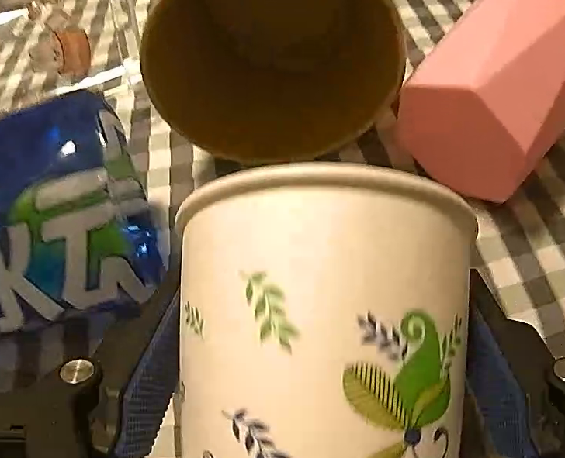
Tell me the distance between the camera and the white paper cup located at column 324, row 385. Use meters. Roughly is fine.
Answer:
0.07
distance camera the brown paper cup located at column 274, row 44
Use meters. Roughly is fine.
Answer:
0.20
Find the distance between the pink box located at column 503, row 83 and the camera. Use meters. Roughly is fine.
Answer:
0.12
Give me the range from the camera to the spot at pixel column 219, row 388. Use meters. Roughly is fine.
Answer:
0.08
